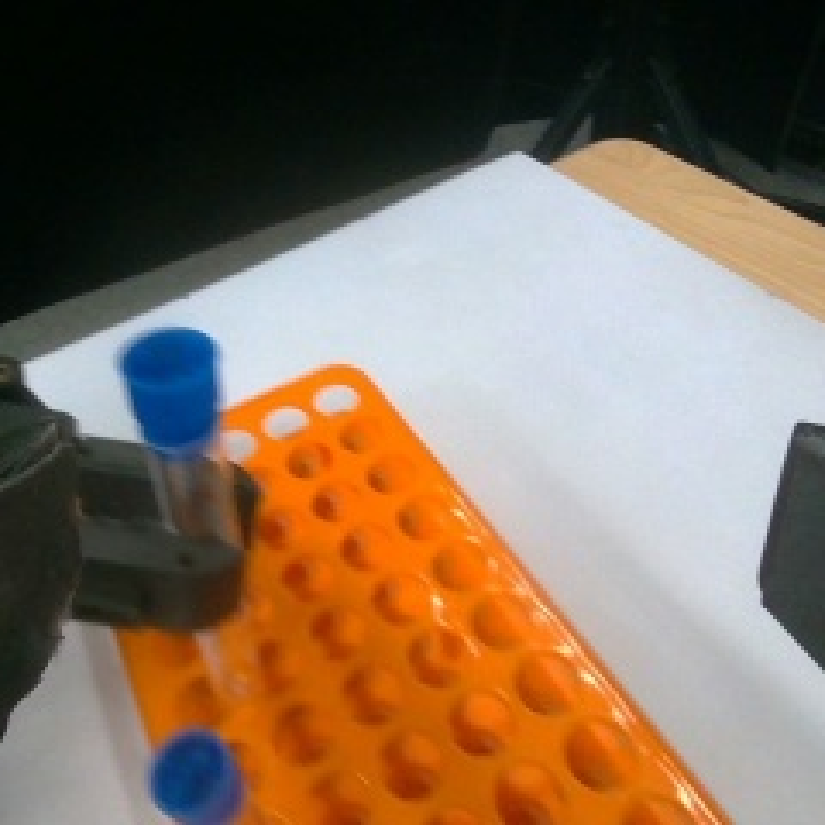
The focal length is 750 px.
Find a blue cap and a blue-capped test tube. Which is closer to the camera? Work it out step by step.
Blue cap: at (194, 764), depth ≈ 16.3 cm
Blue-capped test tube: at (194, 489), depth ≈ 14.3 cm
Depths: 14.3 < 16.3
Closer: blue-capped test tube
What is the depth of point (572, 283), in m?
0.408
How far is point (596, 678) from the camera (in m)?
0.211
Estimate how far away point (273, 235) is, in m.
1.297
